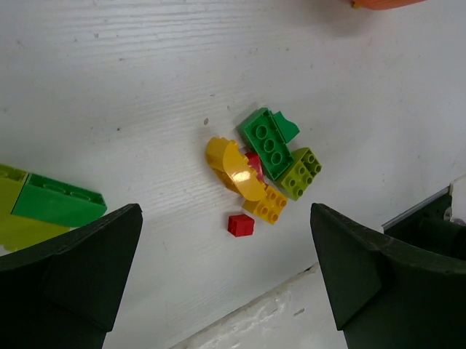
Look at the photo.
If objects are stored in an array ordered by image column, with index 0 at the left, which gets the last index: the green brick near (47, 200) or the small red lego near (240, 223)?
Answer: The small red lego
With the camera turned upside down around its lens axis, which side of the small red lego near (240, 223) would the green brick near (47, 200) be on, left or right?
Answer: Right
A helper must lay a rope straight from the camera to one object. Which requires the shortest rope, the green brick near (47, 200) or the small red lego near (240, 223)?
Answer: The green brick
